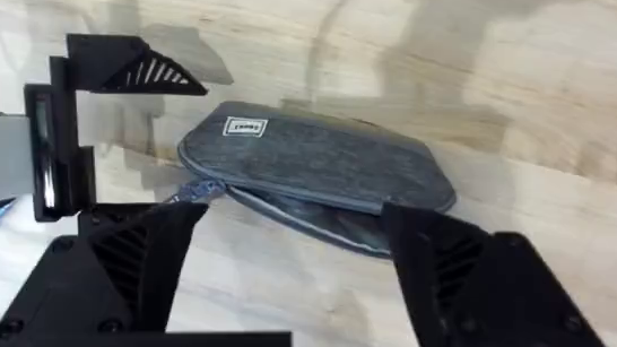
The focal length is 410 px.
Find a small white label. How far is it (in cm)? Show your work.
Pixel: (246, 127)
Edge pixels: (225, 125), (265, 128)
Span in the image = √((265 - 225)² + (128 - 125)²) = 40 px
True span ≈ 3.6 cm
Depth = focal length · true span / span in the image = 410 · 3.6 / 40 = 36.9 cm
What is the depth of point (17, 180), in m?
0.281
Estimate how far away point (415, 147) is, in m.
0.366
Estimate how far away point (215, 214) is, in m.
0.444
